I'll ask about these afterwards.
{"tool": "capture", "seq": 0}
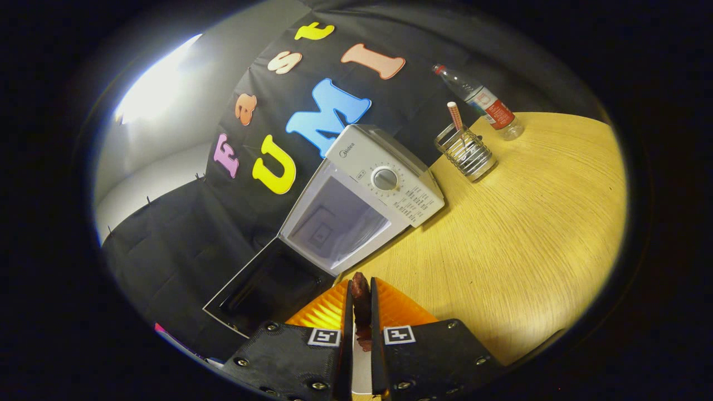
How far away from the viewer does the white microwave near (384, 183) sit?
30.6 centimetres
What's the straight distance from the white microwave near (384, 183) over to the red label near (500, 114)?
27.4 centimetres
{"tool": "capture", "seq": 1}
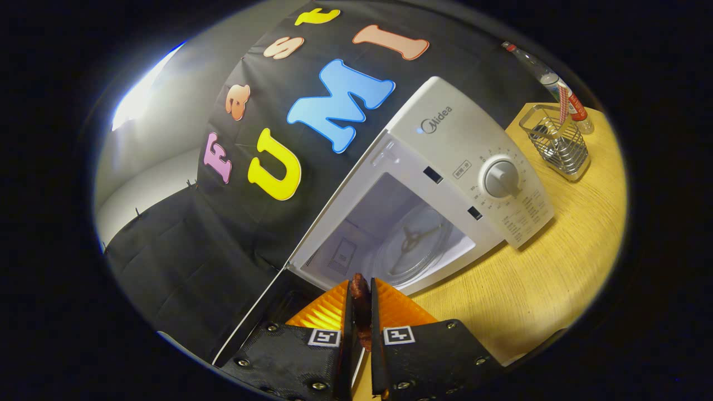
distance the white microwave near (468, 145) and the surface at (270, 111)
79.4 centimetres
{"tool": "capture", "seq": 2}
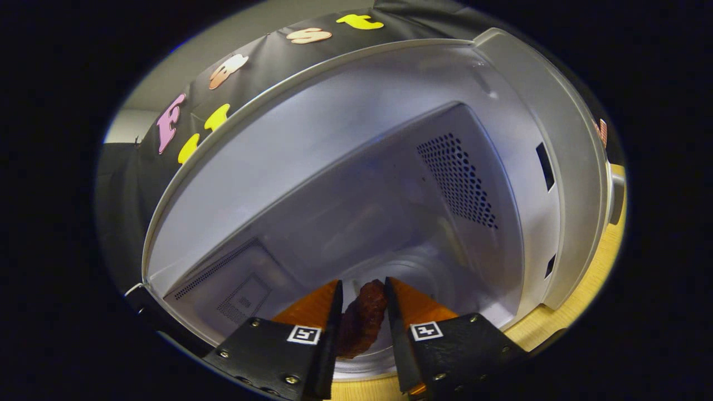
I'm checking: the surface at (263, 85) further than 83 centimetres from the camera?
no
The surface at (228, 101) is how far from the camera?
40.9 centimetres
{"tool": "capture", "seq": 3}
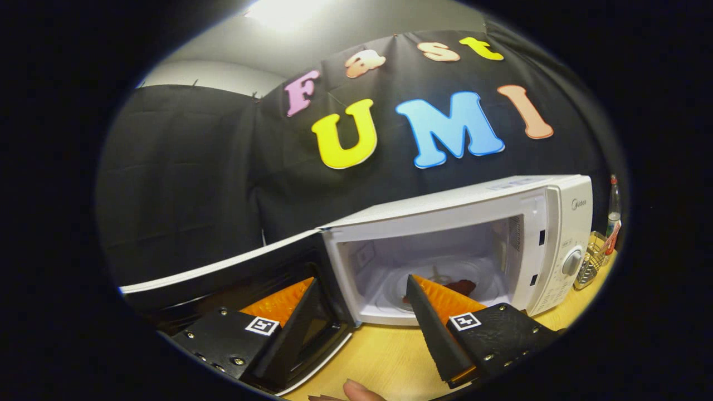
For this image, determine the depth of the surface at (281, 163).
82.8 centimetres
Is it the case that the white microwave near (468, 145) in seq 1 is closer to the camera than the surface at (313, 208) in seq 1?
yes
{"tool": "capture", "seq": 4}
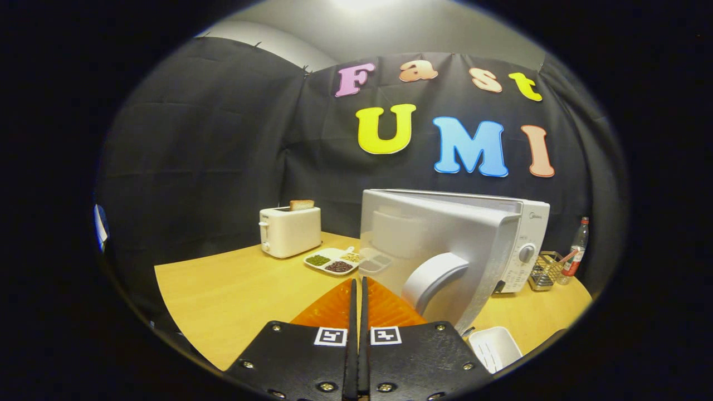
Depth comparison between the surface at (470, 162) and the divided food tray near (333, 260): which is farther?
the surface at (470, 162)
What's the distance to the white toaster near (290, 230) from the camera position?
50.0 centimetres
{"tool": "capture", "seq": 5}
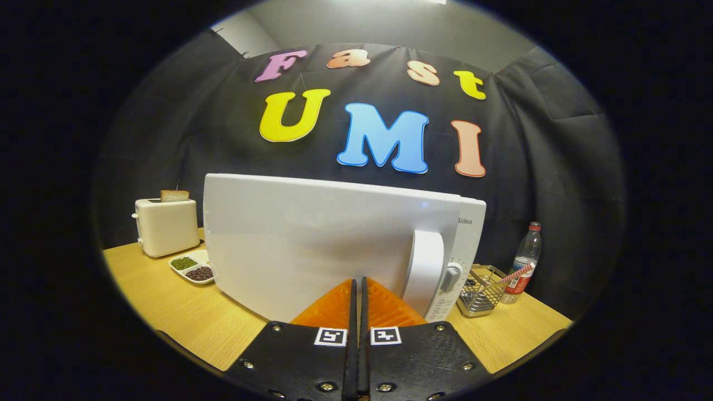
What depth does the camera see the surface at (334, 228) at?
15.1 centimetres
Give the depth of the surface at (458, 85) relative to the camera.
66.6 centimetres
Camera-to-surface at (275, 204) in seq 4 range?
97.3 centimetres
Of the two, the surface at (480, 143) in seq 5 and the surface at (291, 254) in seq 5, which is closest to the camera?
the surface at (291, 254) in seq 5
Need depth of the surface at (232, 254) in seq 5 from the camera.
17.8 centimetres
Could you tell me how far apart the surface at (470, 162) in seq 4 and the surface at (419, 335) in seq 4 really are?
78.6 centimetres
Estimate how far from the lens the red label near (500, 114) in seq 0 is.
21.4 centimetres
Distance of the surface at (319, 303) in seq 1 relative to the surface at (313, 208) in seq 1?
67.7 centimetres
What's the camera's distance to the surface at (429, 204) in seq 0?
31.4 centimetres
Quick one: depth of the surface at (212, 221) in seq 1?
89.5 centimetres
